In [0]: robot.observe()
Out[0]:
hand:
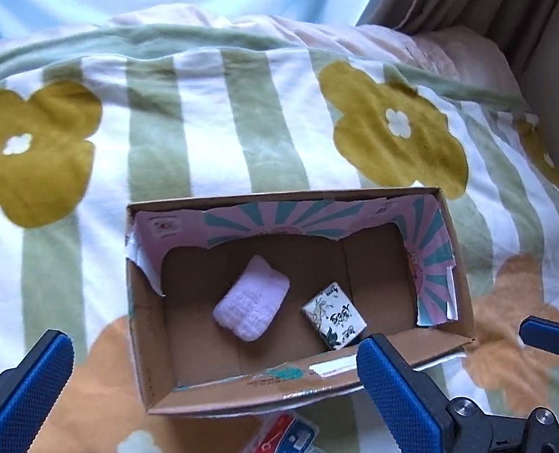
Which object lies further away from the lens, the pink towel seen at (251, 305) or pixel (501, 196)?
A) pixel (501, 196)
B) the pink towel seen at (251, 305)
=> A) pixel (501, 196)
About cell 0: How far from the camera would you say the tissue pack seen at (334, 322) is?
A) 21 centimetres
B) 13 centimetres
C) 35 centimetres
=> C) 35 centimetres
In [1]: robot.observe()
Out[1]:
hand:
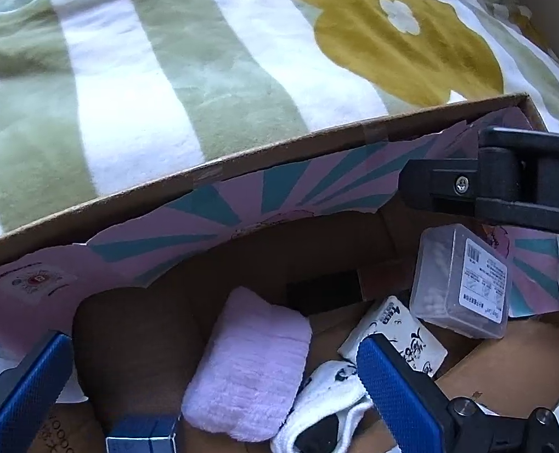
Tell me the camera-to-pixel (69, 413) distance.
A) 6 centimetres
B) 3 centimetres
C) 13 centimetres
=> C) 13 centimetres
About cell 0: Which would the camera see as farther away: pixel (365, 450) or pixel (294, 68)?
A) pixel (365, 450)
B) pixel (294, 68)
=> B) pixel (294, 68)
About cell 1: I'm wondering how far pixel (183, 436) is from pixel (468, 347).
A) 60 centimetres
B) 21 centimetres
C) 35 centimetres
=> B) 21 centimetres
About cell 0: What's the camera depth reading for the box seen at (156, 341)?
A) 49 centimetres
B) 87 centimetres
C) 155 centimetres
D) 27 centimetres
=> D) 27 centimetres
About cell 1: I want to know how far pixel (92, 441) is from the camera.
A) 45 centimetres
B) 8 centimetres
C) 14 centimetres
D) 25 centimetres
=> C) 14 centimetres
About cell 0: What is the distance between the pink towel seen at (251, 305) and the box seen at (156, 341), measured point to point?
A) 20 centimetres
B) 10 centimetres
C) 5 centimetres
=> B) 10 centimetres
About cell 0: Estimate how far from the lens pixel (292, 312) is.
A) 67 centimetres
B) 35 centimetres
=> B) 35 centimetres
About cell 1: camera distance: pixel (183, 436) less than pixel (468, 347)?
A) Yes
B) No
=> A) Yes
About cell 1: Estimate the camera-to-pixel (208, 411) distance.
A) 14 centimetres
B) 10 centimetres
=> A) 14 centimetres
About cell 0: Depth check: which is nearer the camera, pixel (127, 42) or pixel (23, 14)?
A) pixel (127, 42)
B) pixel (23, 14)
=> A) pixel (127, 42)
